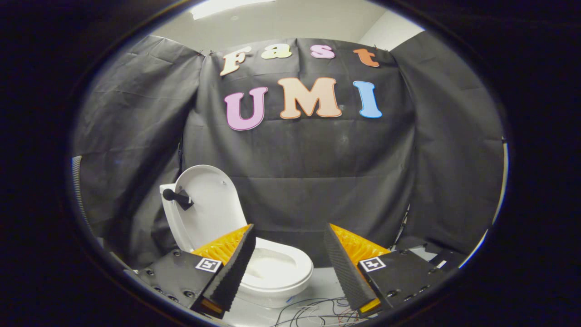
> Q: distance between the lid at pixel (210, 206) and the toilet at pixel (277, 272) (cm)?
roughly 41.6 cm
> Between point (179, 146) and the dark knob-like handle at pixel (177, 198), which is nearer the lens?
The dark knob-like handle at pixel (177, 198), by the look of it.
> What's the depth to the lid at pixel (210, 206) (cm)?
Roughly 54.4 cm.
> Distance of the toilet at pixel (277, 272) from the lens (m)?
Around 0.447 m.
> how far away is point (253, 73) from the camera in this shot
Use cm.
Approximately 76.8 cm.
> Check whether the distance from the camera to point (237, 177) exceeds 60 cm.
Yes.
